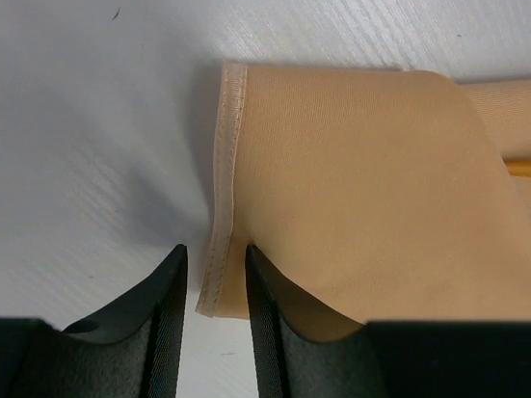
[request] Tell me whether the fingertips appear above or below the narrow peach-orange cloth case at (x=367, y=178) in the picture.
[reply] below
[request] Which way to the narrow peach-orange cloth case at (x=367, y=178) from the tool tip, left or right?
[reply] right
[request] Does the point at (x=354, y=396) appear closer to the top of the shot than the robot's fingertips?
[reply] no
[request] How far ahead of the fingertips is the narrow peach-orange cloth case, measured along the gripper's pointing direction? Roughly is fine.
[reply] 15 mm
